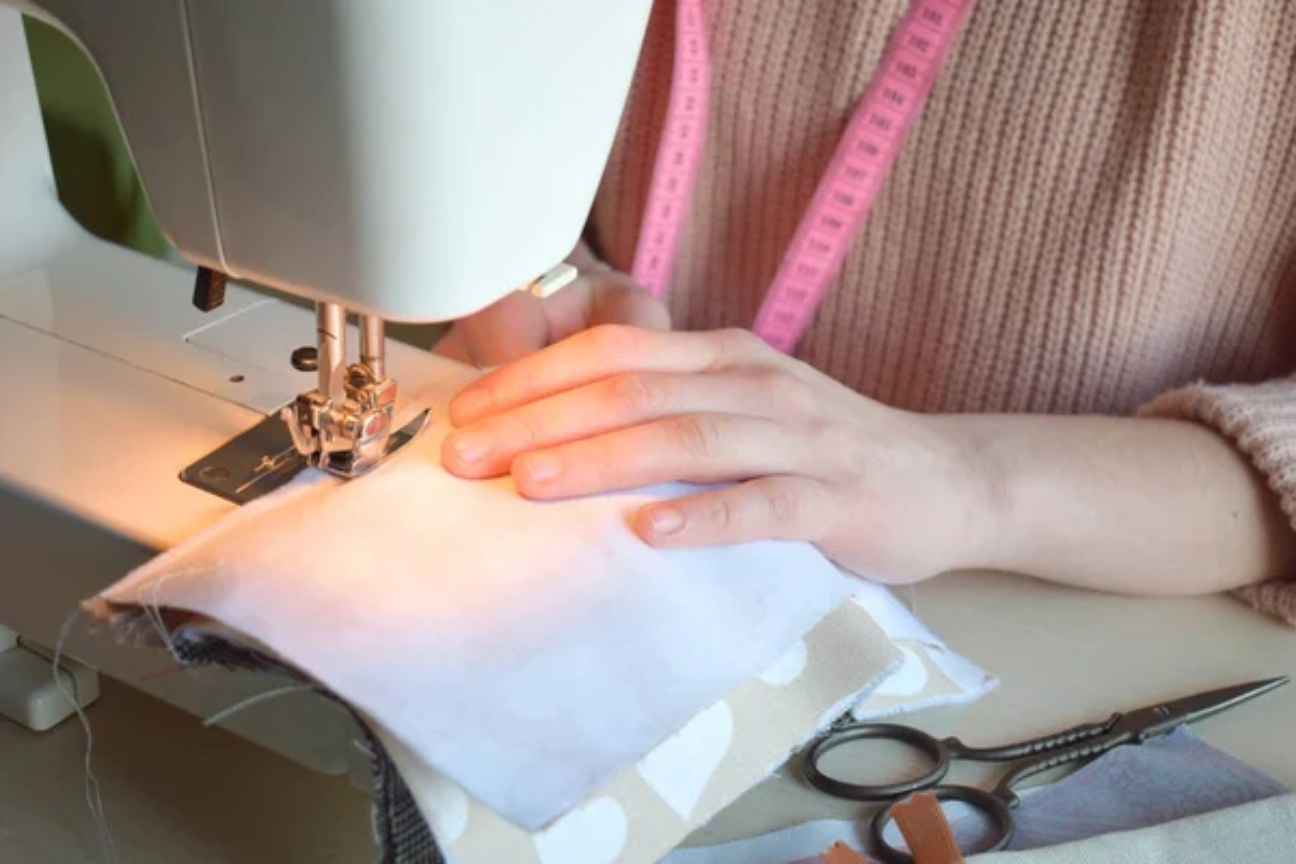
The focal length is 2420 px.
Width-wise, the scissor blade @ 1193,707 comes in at 0.7 centimeters.
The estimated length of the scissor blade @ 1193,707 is 4.5 centimeters.
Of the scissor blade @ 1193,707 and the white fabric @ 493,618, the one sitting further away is the scissor blade.
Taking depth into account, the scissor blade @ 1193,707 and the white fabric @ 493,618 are 20.1 centimeters apart.
